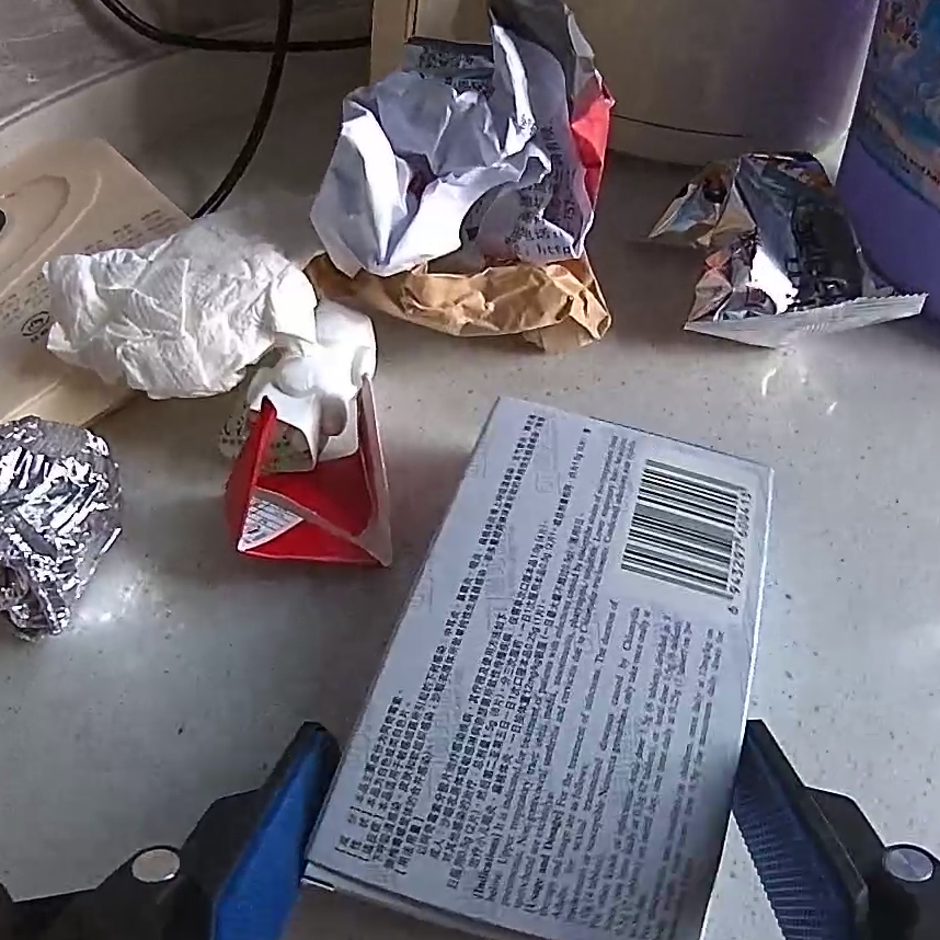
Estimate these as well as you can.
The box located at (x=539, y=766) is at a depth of 10.1 centimeters.
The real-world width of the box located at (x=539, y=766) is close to 6.1 centimeters.
